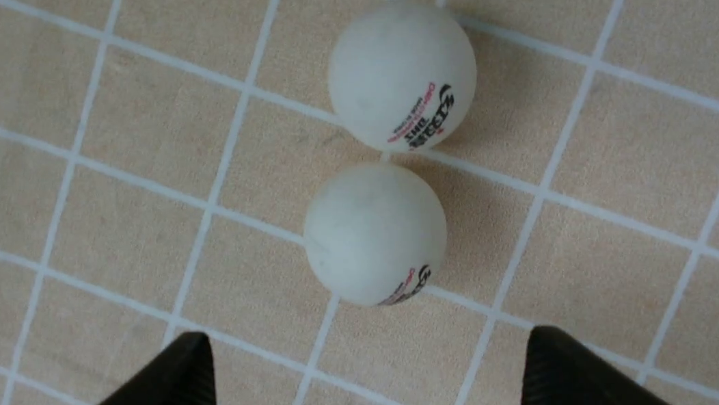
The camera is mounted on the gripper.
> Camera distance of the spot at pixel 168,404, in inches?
The spot at pixel 168,404 sits about 3.6 in away.
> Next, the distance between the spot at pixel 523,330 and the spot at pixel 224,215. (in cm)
Approximately 10.0 cm.
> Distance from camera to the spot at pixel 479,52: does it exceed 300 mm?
Nope.
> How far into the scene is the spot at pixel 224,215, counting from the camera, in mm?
About 198 mm from the camera.
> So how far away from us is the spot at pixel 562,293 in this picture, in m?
Maybe 0.190 m.
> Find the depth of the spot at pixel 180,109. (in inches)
7.7 in or so.
